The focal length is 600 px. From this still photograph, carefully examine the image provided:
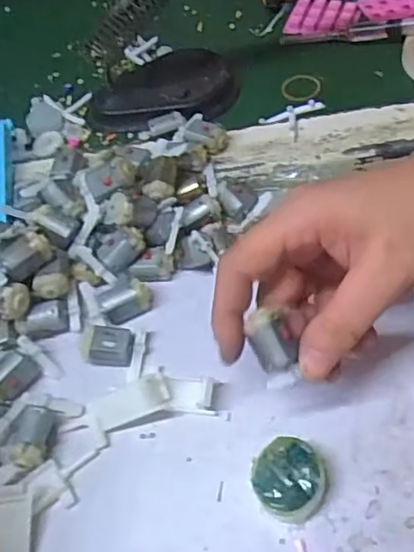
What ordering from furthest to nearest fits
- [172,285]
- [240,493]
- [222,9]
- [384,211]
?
[222,9]
[172,285]
[240,493]
[384,211]

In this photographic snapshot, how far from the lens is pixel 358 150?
393 mm

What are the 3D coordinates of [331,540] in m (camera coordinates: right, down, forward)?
(0.057, 0.118, 0.288)

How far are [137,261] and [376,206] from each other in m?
0.165

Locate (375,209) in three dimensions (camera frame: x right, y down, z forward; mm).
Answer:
(74, -29, 257)

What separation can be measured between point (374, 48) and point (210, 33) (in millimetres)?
148

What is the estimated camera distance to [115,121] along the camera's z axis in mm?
454

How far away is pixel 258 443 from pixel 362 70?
298 mm

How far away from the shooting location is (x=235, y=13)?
0.516 m

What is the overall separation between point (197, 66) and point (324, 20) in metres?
0.121

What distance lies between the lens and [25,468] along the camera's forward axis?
1.056 ft

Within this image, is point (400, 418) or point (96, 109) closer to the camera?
point (400, 418)

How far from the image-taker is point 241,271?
268 millimetres

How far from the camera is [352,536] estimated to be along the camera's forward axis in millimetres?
287

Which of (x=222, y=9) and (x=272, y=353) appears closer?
(x=272, y=353)

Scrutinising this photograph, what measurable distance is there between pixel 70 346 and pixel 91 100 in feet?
0.697

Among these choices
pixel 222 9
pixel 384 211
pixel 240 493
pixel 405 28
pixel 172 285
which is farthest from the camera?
pixel 222 9

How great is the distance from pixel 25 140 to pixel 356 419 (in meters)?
0.308

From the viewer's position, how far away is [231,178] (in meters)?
0.402

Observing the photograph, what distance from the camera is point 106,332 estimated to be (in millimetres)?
348

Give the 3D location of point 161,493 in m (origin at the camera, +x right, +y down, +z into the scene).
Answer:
(-0.021, 0.104, 0.314)

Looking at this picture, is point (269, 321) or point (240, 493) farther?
point (240, 493)

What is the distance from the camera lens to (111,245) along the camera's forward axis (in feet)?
1.207
